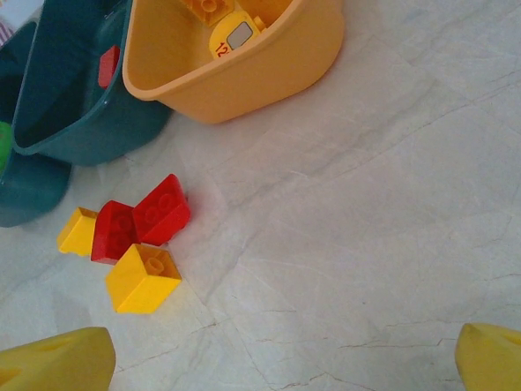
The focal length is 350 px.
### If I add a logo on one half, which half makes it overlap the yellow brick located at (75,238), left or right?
Left.

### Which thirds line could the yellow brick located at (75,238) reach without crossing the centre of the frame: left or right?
Left.

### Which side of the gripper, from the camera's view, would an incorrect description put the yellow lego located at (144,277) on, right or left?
Right.

